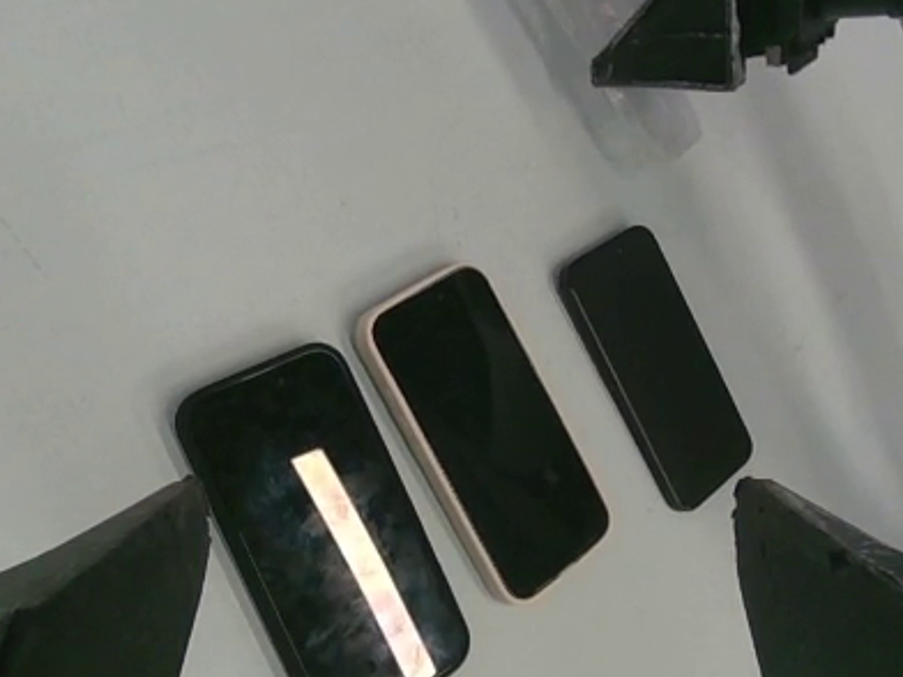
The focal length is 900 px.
range to the black phone at [282, 445] from gripper tips (mm): 221
the dark phone at [487, 431] horizontal offset from tool tip (mm; positive means right): +7
fingers to the dark phone at [487, 431] forward along the gripper's axis (mm): 165
